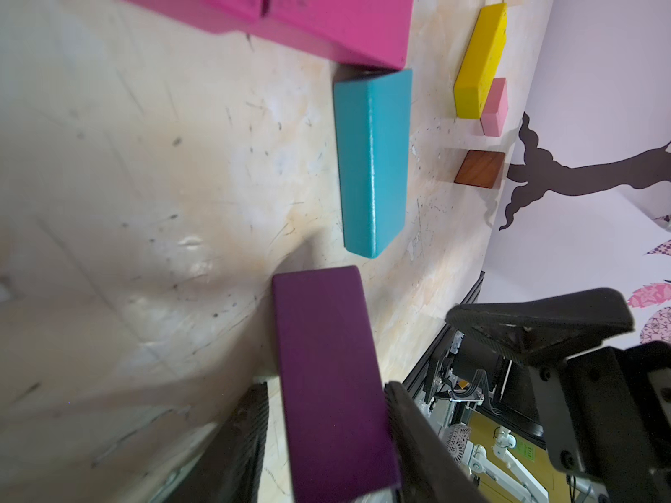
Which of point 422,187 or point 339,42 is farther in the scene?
point 422,187

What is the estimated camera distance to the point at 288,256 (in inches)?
3.64

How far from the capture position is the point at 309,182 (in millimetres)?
91

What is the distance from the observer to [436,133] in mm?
181

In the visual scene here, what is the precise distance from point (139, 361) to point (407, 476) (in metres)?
0.072

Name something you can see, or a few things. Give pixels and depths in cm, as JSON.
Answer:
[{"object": "teal block", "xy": [373, 160], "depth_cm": 9.3}, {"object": "brown triangle", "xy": [480, 168], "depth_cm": 24.8}, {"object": "purple triangle", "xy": [329, 378], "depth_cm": 8.2}]

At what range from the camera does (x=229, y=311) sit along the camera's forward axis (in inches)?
3.08

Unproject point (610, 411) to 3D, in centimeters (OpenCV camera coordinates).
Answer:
(14.1, 7.7, 15.5)

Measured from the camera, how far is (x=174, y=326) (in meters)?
0.065

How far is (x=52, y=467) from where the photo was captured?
5.2 centimetres

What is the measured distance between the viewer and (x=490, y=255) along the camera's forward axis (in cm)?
71.5

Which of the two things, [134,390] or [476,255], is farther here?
[476,255]

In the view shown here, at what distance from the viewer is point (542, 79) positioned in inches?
23.44

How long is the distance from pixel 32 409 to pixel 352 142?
96 mm

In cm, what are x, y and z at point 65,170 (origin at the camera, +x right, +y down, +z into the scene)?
(-4.3, -1.2, 4.2)

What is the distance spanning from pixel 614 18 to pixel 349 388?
798mm

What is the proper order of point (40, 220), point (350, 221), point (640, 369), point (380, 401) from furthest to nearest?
point (640, 369), point (350, 221), point (380, 401), point (40, 220)

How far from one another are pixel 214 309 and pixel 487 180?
239 millimetres
